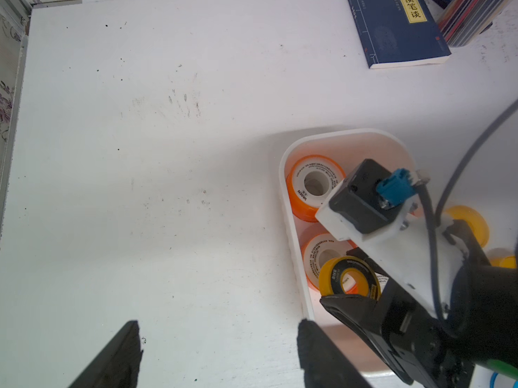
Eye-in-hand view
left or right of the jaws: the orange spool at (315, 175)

right

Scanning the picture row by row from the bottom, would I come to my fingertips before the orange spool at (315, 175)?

yes

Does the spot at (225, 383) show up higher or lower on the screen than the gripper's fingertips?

lower

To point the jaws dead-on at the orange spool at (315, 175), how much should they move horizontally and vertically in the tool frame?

11.2 cm right, then 2.1 cm down

